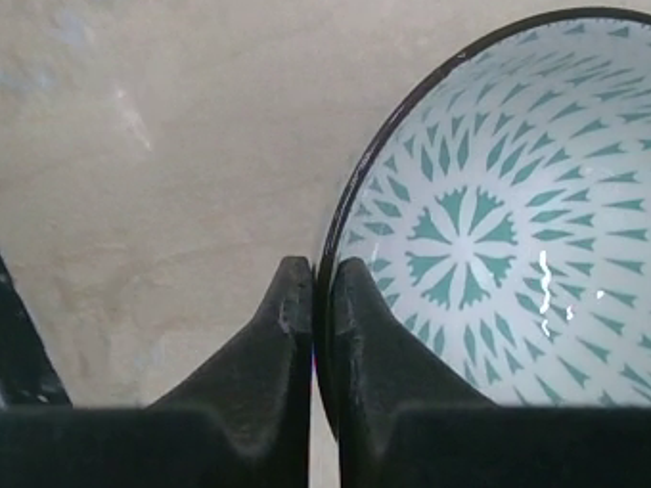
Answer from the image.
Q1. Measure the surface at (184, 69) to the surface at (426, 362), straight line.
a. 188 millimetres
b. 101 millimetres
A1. a. 188 millimetres

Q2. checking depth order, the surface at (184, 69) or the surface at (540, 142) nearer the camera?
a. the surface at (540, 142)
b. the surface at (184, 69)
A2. a. the surface at (540, 142)

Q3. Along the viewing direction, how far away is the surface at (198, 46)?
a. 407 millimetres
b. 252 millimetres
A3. b. 252 millimetres

